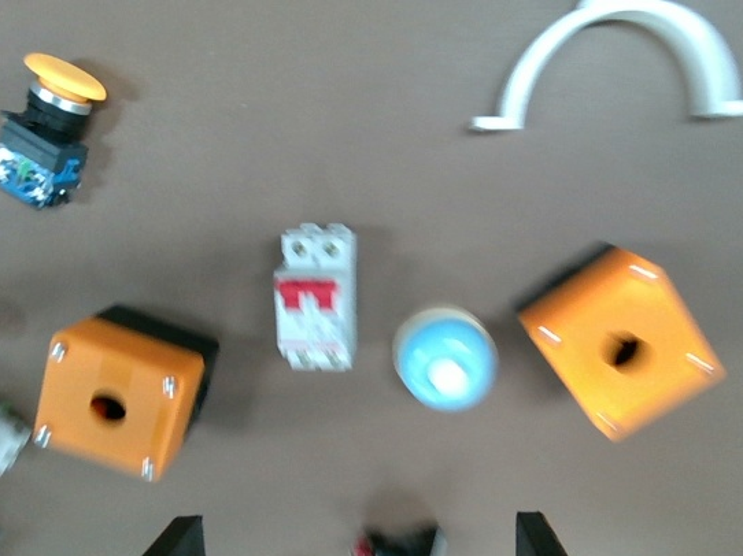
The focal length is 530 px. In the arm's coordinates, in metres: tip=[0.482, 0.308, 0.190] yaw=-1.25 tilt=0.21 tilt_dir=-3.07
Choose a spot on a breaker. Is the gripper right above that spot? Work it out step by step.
Breaker: pixel (314, 281)
Where the gripper would land: (391, 327)
Error right in the image ≈ -0.036 m
Error up in the image ≈ 0.047 m
Image right, in the arm's axes = (cos(yaw), sin(yaw)) = (cos(-1.25), sin(-1.25)) = (0.315, -0.949)
Image up, in the arm's axes = (-sin(yaw), cos(yaw)) = (0.949, 0.315)
Move = error right × image right + error up × image up = -0.036 × (0.315, -0.949) + 0.047 × (0.949, 0.315) = (0.033, 0.049) m
Target = tip + move = (0.482, 0.308) + (0.033, 0.049) = (0.515, 0.357) m
Distance to move = √(0.033² + 0.049²) = 0.059 m
Lined up (within 0.02 m)? 0.059 ≥ 0.02, so no
